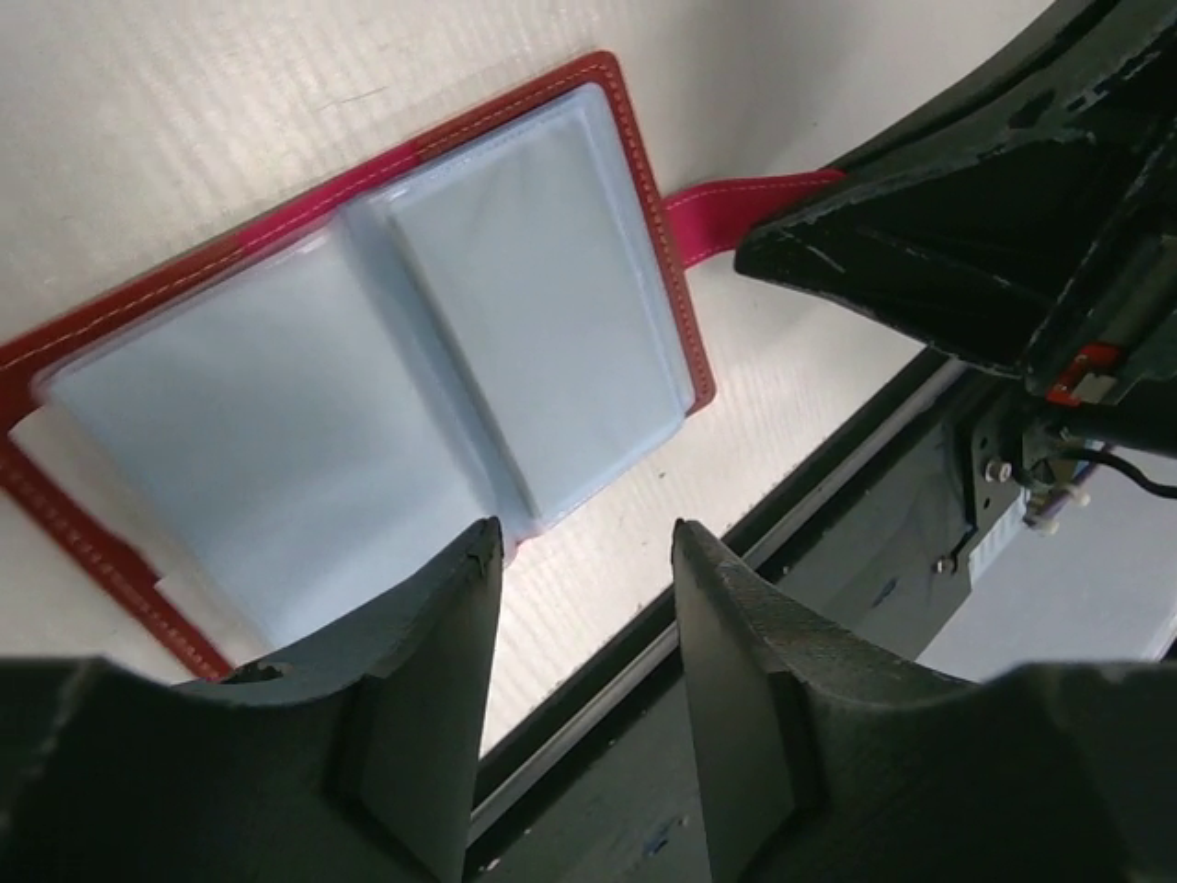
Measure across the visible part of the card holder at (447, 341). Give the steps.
Real size ≈ 15.6 cm
Edges: (63, 544), (666, 240)
Apparent size = √((666 − 63)² + (544 − 240)²) = 675 px
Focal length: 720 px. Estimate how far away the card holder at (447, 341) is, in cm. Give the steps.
Depth = focal length × real size ÷ apparent size = 720 × 15.6 ÷ 675 = 16.6 cm
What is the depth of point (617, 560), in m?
0.232
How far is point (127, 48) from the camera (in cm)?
12.3
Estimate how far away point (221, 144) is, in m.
0.134
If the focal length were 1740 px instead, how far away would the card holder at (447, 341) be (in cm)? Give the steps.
Depth = focal length × real size ÷ apparent size = 1740 × 15.6 ÷ 675 = 40.2 cm
